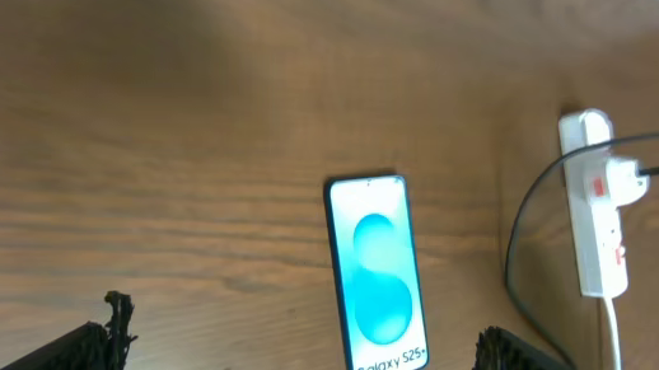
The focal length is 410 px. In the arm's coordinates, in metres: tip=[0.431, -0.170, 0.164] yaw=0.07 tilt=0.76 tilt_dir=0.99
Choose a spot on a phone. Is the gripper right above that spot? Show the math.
Phone: pixel (367, 201)
Spot straight below the gripper: (150, 289)
Error right in the picture: about 0.152 m
Error up in the picture: about 0.063 m
Picture right, in the arm's axes = (cos(yaw), sin(yaw)) = (cos(0.07), sin(0.07)) = (0.998, 0.070)
Picture up, in the arm's axes = (-sin(yaw), cos(yaw)) = (-0.070, 0.998)
Move = error right * picture right + error up * picture up = 0.152 * (0.998, 0.070) + 0.063 * (-0.070, 0.998) = (0.147, 0.074) m
New position = tip + move = (0.431, -0.170) + (0.147, 0.074) = (0.578, -0.096) m
Length of the move = sqrt(0.147^2 + 0.074^2) = 0.165 m
Lined up (within 0.02 m)? 0.165 >= 0.02, so no
